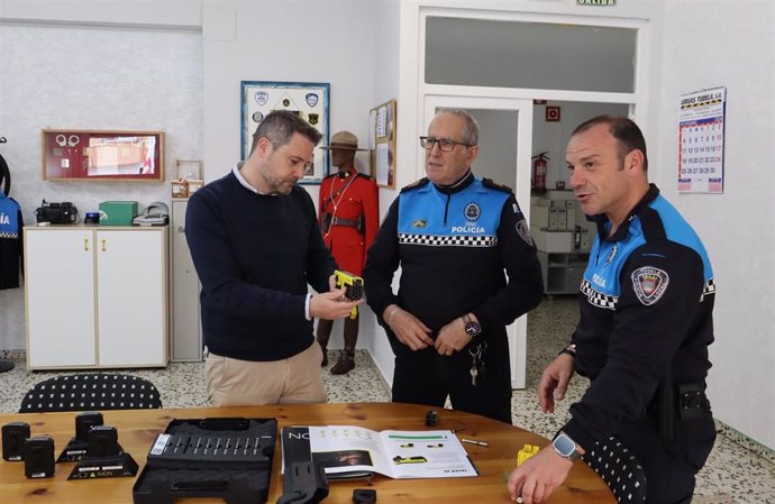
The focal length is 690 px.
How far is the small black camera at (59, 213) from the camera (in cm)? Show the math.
Edges: (35, 211), (77, 214)
Actual size ≈ 31.7 cm
Apparent size = √((77 − 35)² + (214 − 211)²) = 42 px
Distance from the camera = focal length × actual size / apparent size = 690 × 31.7 / 42 = 520.8 cm
